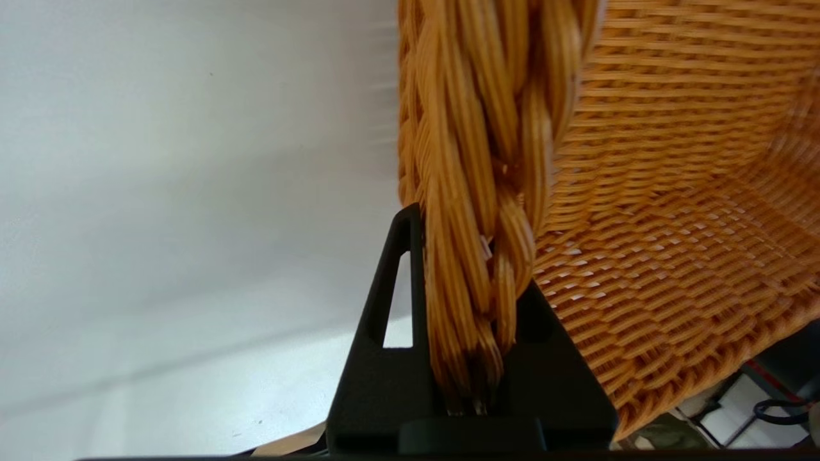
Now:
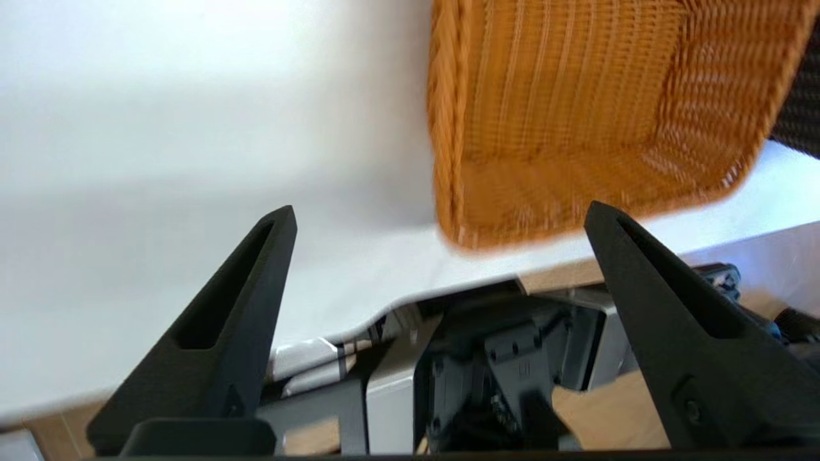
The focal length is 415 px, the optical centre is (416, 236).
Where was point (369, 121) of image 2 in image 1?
[295, 185]
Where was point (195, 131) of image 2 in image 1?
out of view
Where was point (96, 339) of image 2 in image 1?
out of view
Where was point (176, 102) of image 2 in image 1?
out of view
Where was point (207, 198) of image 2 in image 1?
[36, 334]
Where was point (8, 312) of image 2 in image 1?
out of view
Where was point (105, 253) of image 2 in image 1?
out of view
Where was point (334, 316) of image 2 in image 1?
[287, 417]
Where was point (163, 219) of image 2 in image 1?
out of view
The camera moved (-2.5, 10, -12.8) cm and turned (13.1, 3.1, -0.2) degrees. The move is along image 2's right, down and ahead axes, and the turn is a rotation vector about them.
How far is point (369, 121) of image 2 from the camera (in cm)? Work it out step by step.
Same point in image 1: (295, 185)
Lens distortion: small
With the camera's turn undone = (295, 185) rotated by (-13.1, -3.1, 0.2) degrees = (270, 280)
Parallax in y = 280 − 121 = 159 px
Pixels from centre = 280 − 236 = 44 px
Depth = (focal length × move down − pixels from centre × move ahead) ÷ parallax = (415 × 10 − 44 × (-12.8)) ÷ 159 = (4150 − (-563.2)) ÷ 159 = 4713.2 ÷ 159 = 29.6 cm
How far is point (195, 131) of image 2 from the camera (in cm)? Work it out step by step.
Same point in image 1: out of view, so can't triangulate
Depth by eye ≈ 25.5 cm
